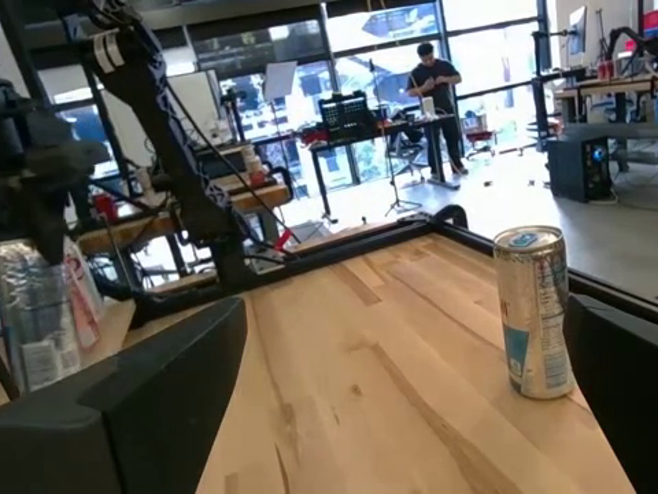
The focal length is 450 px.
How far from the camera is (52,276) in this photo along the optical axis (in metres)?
0.406

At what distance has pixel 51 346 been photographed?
1.333 ft

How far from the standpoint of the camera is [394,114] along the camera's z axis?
156.98 inches

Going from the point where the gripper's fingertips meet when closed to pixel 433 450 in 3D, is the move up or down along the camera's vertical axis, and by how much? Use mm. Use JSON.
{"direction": "down", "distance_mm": 136}

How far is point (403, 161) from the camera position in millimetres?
4237

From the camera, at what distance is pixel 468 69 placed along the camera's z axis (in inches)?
169.96

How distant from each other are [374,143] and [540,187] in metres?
1.554

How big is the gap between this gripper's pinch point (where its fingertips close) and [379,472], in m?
0.266

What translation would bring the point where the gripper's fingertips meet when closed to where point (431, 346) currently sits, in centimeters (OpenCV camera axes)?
(8.8, 8.7, 35.9)

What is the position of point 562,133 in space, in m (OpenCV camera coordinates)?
(1.769, -0.857, 3.203)

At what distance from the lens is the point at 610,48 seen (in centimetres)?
302.9

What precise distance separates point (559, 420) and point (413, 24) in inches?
179.82

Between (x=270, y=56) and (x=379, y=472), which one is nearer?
(x=379, y=472)

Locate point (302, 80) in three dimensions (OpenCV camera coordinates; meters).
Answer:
(-0.240, -1.569, 4.238)

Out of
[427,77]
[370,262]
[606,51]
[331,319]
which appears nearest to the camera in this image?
[331,319]

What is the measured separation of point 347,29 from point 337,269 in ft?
13.227

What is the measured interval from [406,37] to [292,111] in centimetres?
132.9

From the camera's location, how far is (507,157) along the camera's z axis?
4.534 m

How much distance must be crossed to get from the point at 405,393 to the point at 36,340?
0.323 metres

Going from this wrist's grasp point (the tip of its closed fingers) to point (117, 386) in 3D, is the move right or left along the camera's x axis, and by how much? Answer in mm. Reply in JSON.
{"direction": "left", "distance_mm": 52}

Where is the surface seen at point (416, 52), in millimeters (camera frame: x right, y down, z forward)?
(853, -1887, 4263)

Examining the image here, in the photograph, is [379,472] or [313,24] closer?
[379,472]

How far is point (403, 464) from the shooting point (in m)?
0.328

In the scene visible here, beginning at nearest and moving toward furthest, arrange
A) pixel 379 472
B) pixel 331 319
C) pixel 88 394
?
pixel 88 394
pixel 379 472
pixel 331 319

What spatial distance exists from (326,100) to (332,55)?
836mm

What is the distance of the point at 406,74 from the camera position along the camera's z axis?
4301mm

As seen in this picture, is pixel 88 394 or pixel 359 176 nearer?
pixel 88 394
